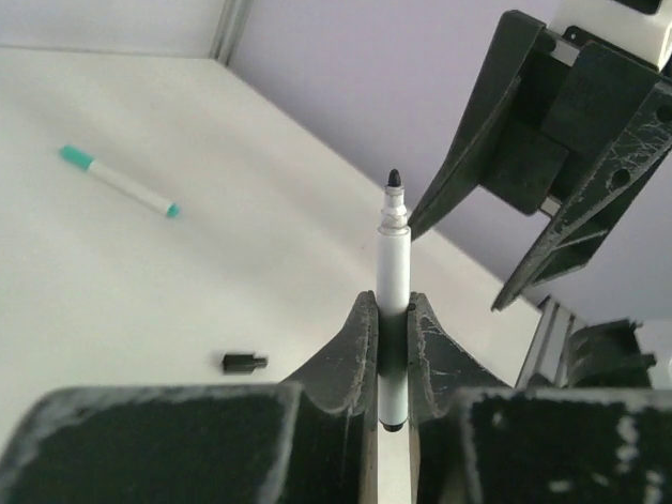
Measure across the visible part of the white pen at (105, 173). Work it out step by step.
Actual size ≈ 12.3 cm
Edges: (61, 148), (176, 213)
Size in pixels = √((176 − 61)² + (213 − 148)²) = 132 px
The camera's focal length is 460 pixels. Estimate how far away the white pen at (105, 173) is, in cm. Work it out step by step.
Depth = focal length × actual size / size in pixels = 460 × 12.3 / 132 = 42.9 cm
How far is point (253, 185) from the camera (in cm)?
56.7
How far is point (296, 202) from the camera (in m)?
0.589
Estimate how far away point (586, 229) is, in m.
0.234
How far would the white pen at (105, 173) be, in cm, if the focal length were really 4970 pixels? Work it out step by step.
Depth = focal length × actual size / size in pixels = 4970 × 12.3 / 132 = 463.1 cm
